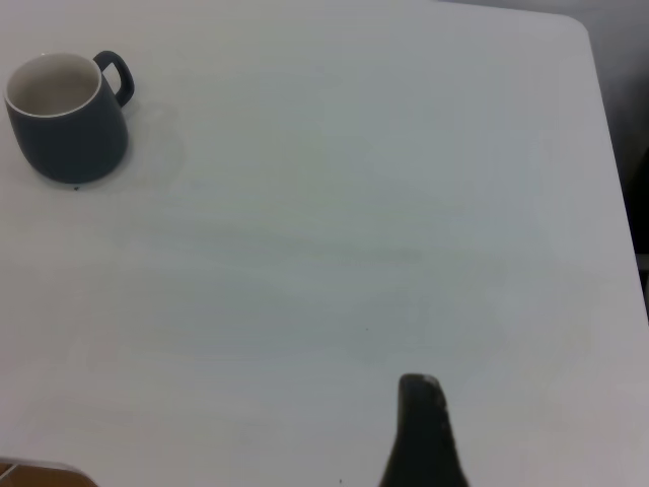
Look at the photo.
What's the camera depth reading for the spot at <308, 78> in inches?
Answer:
26.3 in
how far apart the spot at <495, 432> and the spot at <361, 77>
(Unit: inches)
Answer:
15.4 in
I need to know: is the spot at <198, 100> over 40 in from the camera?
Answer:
no
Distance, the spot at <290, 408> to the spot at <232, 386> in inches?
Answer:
1.9 in
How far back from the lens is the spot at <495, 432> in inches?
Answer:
18.9 in
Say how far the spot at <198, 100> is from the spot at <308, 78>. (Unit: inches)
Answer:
4.8 in
